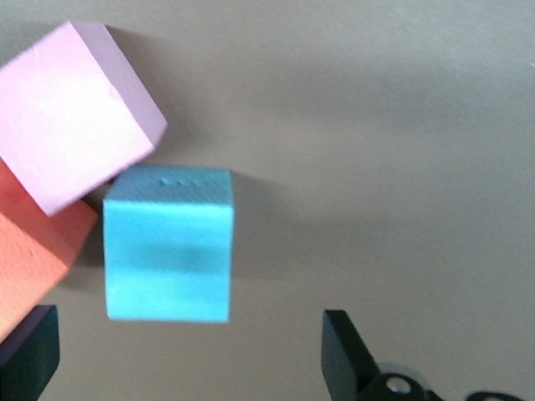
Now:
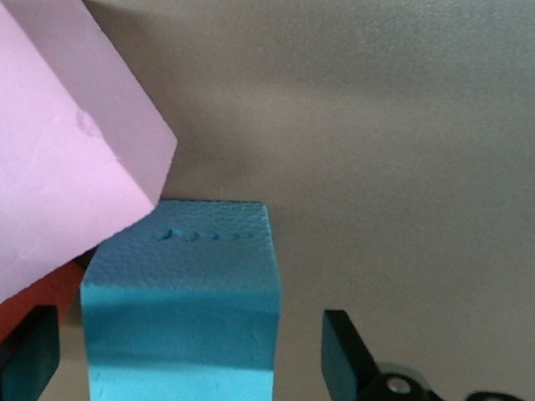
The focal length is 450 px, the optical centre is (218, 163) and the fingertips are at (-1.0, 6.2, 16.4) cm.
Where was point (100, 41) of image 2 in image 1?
[117, 51]
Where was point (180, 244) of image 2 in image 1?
[167, 186]
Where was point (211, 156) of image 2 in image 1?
[189, 133]
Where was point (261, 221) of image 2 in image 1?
[223, 177]
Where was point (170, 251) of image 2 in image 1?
[161, 189]
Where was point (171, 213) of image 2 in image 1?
[162, 172]
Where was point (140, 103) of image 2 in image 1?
[143, 93]
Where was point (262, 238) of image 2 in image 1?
[223, 185]
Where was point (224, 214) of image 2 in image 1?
[198, 172]
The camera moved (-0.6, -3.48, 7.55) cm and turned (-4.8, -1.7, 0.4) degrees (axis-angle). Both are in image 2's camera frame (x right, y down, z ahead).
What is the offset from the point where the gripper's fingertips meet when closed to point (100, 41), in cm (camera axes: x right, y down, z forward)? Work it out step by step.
In image 1: (117, 51)
Lens distortion: small
Without the rotation = (117, 51) rotated by (4.8, 1.7, -0.4) degrees = (128, 12)
Disparity in y = 12 − 41 = -29 px
Pixels from centre = 12 − 163 = -151 px
Depth = (focal length × move down − pixels from centre × move ahead) / disparity = (450 × (-3.48) − (-151) × 7.55) / (-29) = (-1566 − (-1140.05)) / (-29) = -425.95 / (-29) = 14.7 cm
Right of the camera = (x − centre x) × depth / focal length = (100 − 218) × 14.7 / 450 = -3.9 cm
Down from the camera = (y − centre y) × depth / focal length = (41 − 163) × 14.7 / 450 = -4.0 cm
From the fingertips = (right, down, depth) − fingertips = (-3.9, -4.0, 14.7) − (-1.0, 6.2, 16.4) = (-2.9, -10.2, -1.7) cm
Between the fingers? no
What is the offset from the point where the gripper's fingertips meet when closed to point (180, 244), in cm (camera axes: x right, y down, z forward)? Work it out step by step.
In image 1: (167, 186)
Lens distortion: small
Without the rotation = (167, 186) rotated by (4.8, 1.7, -0.4) degrees = (181, 149)
Disparity in y = 149 − 244 = -95 px
Pixels from centre = 149 − 163 = -14 px
Depth = (focal length × move down − pixels from centre × move ahead) / disparity = (450 × (-3.48) − (-14) × 7.55) / (-95) = (-1566 − (-105.7)) / (-95) = -1460.3 / (-95) = 15.4 cm
Right of the camera = (x − centre x) × depth / focal length = (180 − 218) × 15.4 / 450 = -1.3 cm
Down from the camera = (y − centre y) × depth / focal length = (244 − 163) × 15.4 / 450 = 2.8 cm
From the fingertips = (right, down, depth) − fingertips = (-1.3, 2.8, 15.4) − (-1.0, 6.2, 16.4) = (-0.3, -3.4, -1.0) cm
Between the fingers? no
